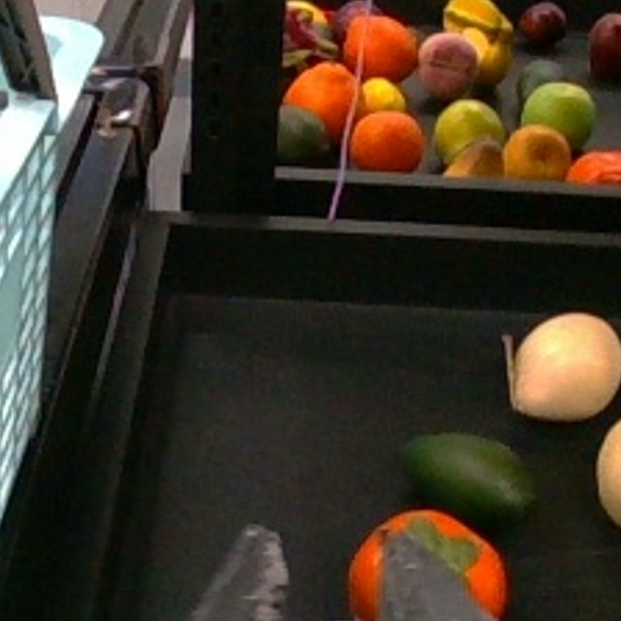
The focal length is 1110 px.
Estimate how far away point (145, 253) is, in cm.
87.6
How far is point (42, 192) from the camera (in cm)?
44.6
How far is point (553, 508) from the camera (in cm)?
74.1
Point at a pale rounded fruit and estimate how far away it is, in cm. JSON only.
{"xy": [566, 370], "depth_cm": 79.8}
